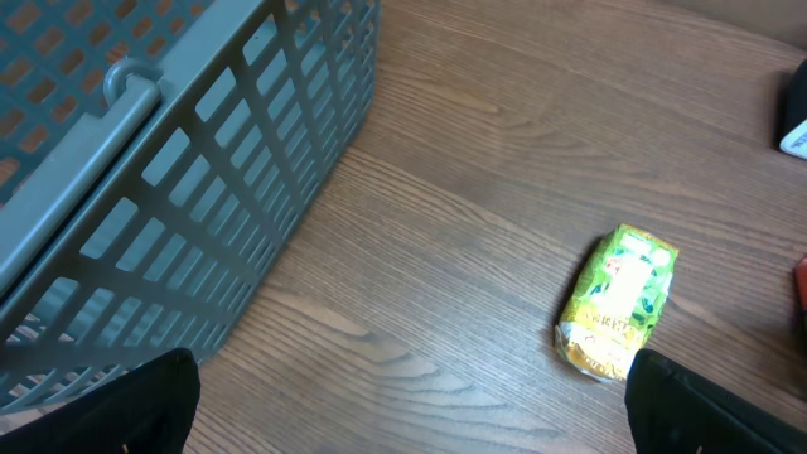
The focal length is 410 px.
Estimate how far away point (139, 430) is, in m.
0.077
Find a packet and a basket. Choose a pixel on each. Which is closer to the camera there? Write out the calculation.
Packet: at (612, 313), depth: about 34.6 cm
Basket: at (149, 216), depth: about 17.6 cm
Depths: 17.6 < 34.6
Closer to the camera: basket
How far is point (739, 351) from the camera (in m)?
0.370
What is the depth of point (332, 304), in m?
0.383
